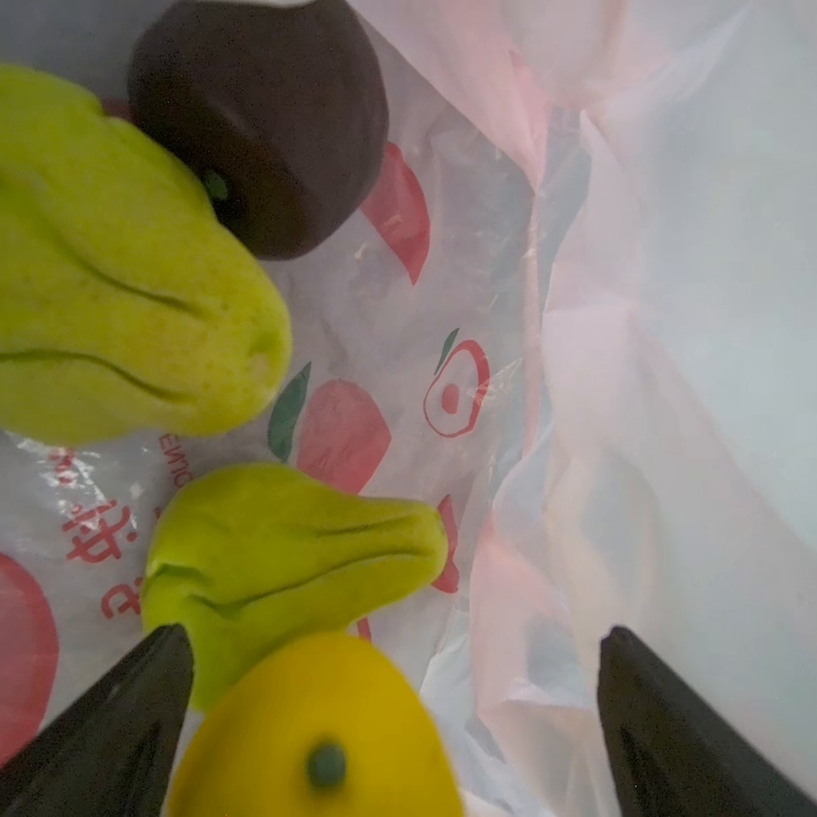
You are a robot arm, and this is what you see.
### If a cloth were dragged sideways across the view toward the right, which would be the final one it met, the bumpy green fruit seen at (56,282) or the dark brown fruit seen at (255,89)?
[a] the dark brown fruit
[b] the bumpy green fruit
[a] the dark brown fruit

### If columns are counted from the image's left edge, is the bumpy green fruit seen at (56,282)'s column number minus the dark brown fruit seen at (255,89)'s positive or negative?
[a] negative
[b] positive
[a] negative

